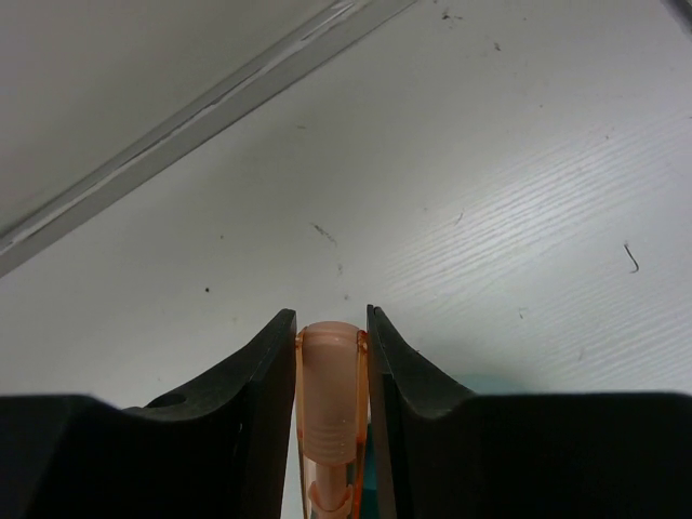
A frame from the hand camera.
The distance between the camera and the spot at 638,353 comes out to 25 centimeters.
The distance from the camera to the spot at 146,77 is 33 centimeters.
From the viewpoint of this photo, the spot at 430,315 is 29 centimeters away.
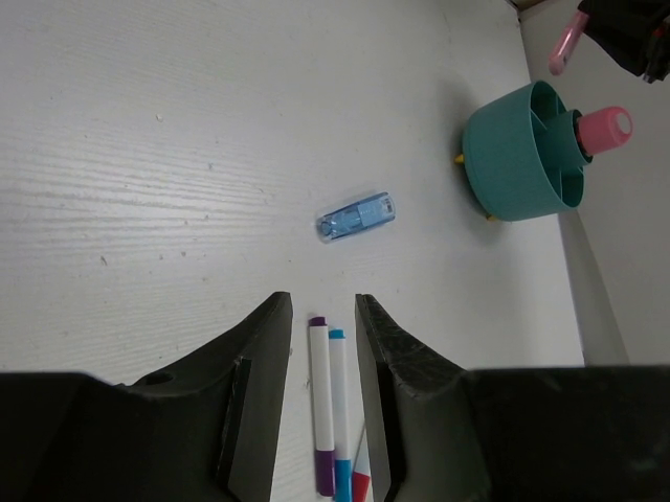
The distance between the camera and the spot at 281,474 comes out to 27 centimeters.
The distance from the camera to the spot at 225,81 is 29 centimeters.
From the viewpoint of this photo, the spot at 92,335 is 21 centimeters away.
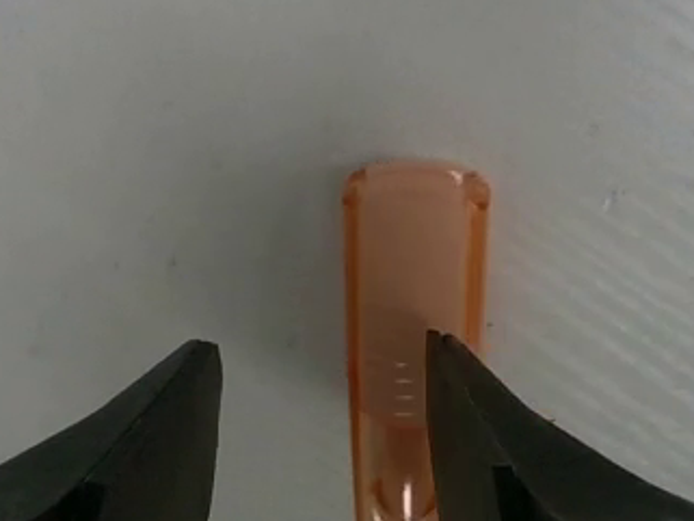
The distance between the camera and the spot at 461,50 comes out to 16 centimeters.
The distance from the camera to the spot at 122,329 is 19 centimeters.
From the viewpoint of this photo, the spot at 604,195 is 16 centimeters away.
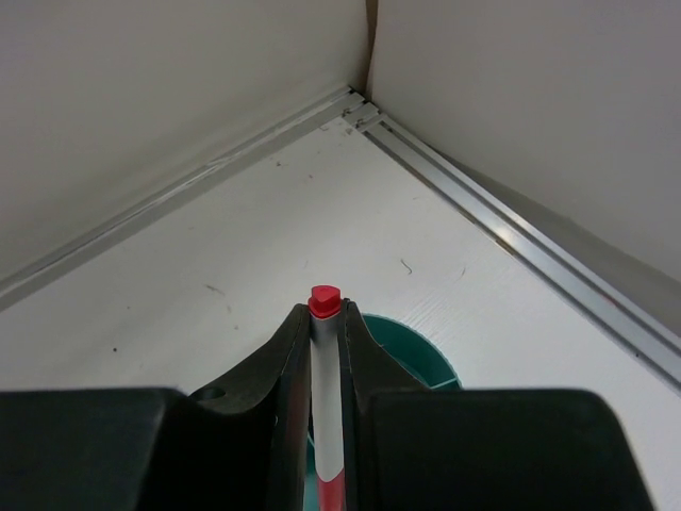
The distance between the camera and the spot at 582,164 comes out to 41 centimeters.
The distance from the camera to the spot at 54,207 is 44 centimeters.
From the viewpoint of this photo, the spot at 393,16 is 50 centimeters away.
